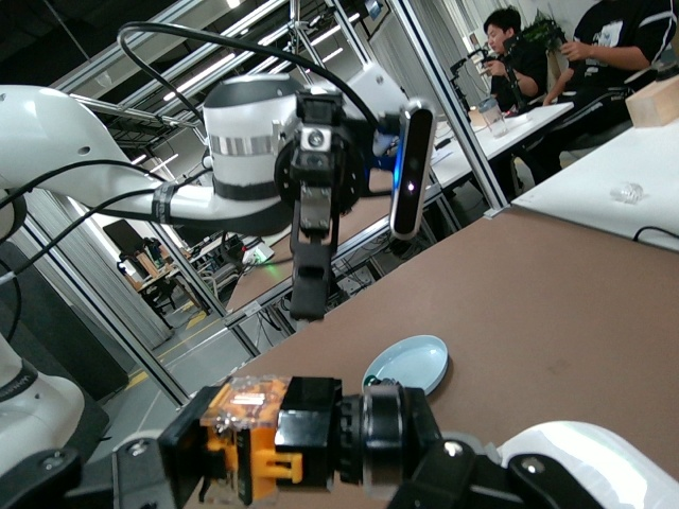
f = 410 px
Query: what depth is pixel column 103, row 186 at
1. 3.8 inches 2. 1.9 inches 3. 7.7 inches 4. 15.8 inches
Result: 4.
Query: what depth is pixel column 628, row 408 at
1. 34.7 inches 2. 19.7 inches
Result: 2.
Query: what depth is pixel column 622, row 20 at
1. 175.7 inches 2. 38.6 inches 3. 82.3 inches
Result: 3.
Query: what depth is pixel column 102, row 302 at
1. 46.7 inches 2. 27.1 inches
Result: 1.
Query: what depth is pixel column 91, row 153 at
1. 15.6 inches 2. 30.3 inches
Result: 1.
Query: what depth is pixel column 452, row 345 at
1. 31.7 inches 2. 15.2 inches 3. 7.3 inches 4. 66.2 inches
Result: 1.
